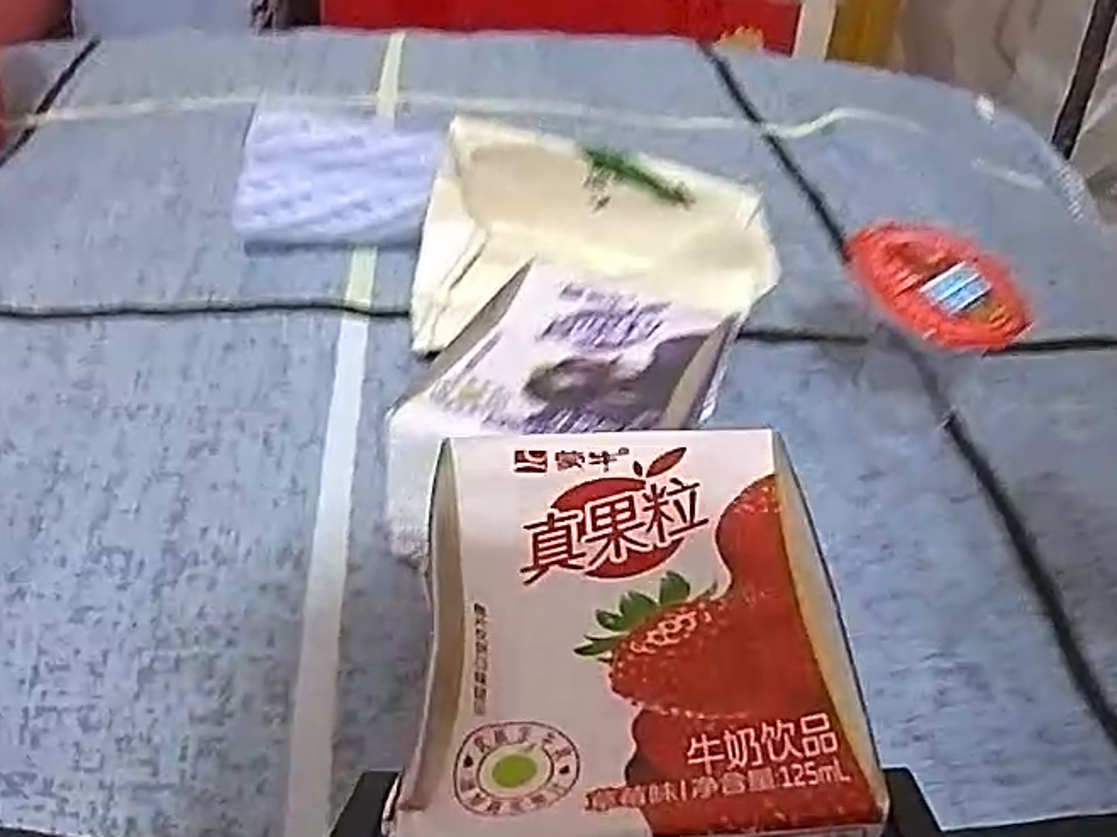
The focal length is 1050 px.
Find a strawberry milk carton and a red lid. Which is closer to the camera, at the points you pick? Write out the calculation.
Strawberry milk carton: at (638, 800), depth: about 10.2 cm
Red lid: at (939, 287), depth: about 24.2 cm
Comparison: 10.2 < 24.2
Closer to the camera: strawberry milk carton
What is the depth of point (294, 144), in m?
0.270
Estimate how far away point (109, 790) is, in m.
0.156
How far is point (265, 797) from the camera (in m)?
0.161
